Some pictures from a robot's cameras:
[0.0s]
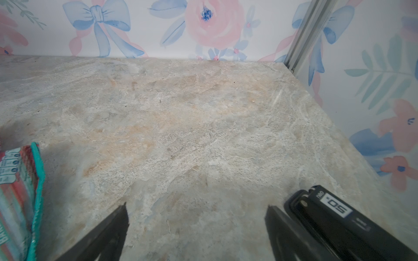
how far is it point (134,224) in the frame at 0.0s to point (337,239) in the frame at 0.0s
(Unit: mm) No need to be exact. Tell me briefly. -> Roughly 191 mm in a straight line.
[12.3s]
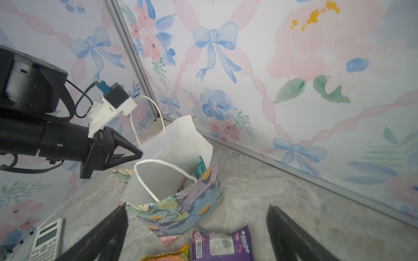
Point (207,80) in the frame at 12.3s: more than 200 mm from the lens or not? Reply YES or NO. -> YES
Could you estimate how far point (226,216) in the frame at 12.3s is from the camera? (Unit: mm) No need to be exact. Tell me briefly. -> 440 mm or so.
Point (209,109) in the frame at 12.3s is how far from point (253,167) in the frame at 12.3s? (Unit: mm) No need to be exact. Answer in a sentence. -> They're about 267 mm apart.
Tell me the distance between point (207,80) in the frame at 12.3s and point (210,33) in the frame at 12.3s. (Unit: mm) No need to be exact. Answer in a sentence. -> I'd say 140 mm.
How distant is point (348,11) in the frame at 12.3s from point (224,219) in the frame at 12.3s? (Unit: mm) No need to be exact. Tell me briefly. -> About 509 mm apart.
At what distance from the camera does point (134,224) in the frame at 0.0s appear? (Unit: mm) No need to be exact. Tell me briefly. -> Approximately 150 mm.
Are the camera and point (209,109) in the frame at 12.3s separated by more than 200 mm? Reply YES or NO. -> YES
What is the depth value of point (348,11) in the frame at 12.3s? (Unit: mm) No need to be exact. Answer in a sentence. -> I'd estimate 254 mm.
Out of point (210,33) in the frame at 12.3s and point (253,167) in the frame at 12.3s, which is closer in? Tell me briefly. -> point (210,33) in the frame at 12.3s
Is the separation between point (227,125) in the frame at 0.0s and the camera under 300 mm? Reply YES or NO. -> YES
